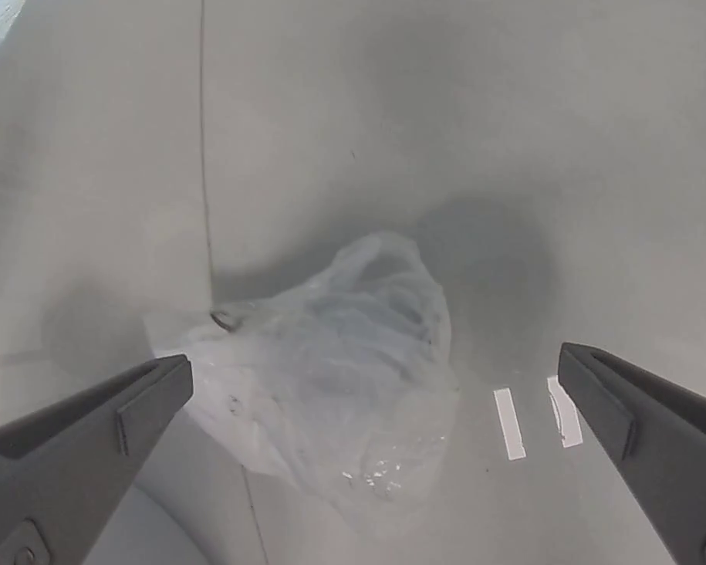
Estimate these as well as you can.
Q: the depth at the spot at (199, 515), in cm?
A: 21.8 centimeters
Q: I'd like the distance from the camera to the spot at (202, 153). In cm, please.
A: 21.6 centimeters
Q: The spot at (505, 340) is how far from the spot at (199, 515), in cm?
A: 19.4 centimeters
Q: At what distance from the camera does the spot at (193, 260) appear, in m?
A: 0.216 meters
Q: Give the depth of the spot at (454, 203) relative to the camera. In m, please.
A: 0.168 meters
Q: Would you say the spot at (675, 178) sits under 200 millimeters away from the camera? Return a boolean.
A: true
